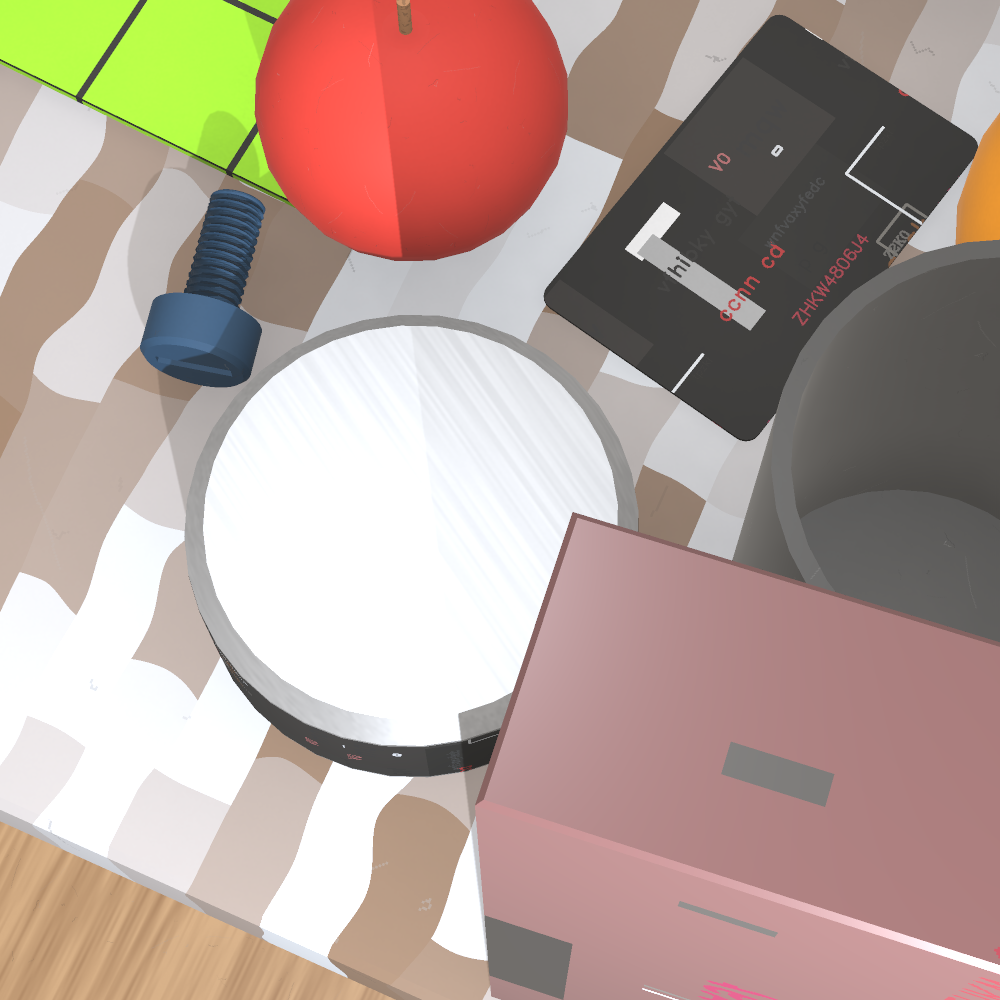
<question>does the point at column 229, row 977 sit closer to the lens than the can at pixel column 394, row 533 does
a. No
b. Yes</question>
<answer>a</answer>
<question>From this vantage point, how far off is the bolt at pixel column 209, row 307?
a. 11.0 cm
b. 22.3 cm
c. 45.2 cm</question>
<answer>c</answer>
<question>Guess how far the card at pixel column 759, row 223 is from the lens.
a. 48.1 cm
b. 96.3 cm</question>
<answer>a</answer>
<question>Can you see whether the point at column 381, row 518 or the point at column 782, row 563 is farther from the camera?
a. the point at column 782, row 563
b. the point at column 381, row 518</question>
<answer>b</answer>
<question>How far does the point at column 669, row 295 lie from the point of view of this shot?
a. 97.9 cm
b. 47.6 cm</question>
<answer>b</answer>
<question>So how far is the bolt at pixel column 209, row 307 from the can at pixel column 394, row 533?
a. 1.5 cm
b. 6.5 cm
c. 13.4 cm
d. 3.1 cm</question>
<answer>b</answer>
